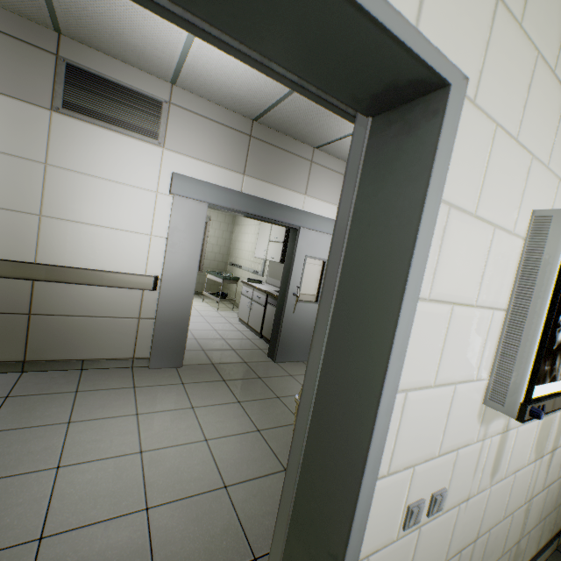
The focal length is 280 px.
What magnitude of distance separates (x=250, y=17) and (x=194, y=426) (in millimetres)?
2799

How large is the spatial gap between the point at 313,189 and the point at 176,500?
12.8ft

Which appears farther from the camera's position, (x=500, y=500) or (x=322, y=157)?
(x=322, y=157)

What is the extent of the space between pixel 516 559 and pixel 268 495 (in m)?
1.46

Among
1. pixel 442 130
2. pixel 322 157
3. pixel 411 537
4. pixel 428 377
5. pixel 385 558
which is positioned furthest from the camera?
pixel 322 157

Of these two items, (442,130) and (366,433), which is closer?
(442,130)

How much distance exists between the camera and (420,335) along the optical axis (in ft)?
2.45

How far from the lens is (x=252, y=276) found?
7.32 m

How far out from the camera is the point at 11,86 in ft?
8.25

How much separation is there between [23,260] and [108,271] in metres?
0.72

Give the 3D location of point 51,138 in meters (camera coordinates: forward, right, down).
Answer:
(2.71, -2.21, -1.37)

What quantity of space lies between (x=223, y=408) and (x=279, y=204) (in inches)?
105

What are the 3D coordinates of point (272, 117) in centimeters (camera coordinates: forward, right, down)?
(345, -10, -200)

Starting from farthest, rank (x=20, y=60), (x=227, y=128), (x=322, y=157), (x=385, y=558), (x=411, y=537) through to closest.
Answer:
(x=322, y=157) > (x=227, y=128) > (x=20, y=60) > (x=411, y=537) > (x=385, y=558)

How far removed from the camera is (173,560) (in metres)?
1.46

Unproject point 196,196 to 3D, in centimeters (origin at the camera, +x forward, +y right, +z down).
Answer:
(333, -99, -99)

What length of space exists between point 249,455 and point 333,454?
1.82 metres

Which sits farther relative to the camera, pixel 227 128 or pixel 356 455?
pixel 227 128

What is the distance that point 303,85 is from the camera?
772mm

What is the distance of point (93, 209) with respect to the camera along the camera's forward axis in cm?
296

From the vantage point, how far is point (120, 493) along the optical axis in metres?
1.77

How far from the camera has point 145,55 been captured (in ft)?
8.79

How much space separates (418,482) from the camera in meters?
0.87
